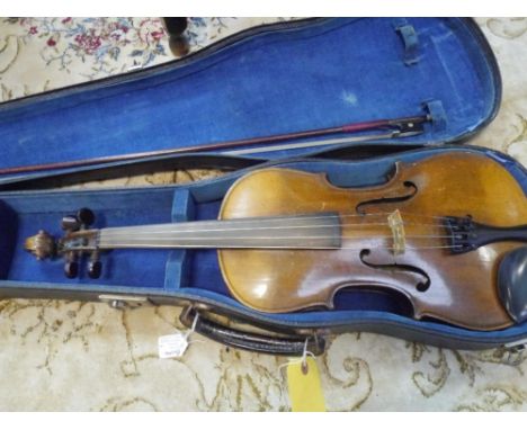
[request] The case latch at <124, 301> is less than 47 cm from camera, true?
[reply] No.
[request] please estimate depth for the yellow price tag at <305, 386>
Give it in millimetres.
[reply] 693
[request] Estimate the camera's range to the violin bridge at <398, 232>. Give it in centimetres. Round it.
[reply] 65
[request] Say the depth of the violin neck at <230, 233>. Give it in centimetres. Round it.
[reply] 65
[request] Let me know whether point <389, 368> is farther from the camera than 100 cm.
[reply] No.
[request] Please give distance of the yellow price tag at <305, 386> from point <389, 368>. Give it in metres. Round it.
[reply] 0.11
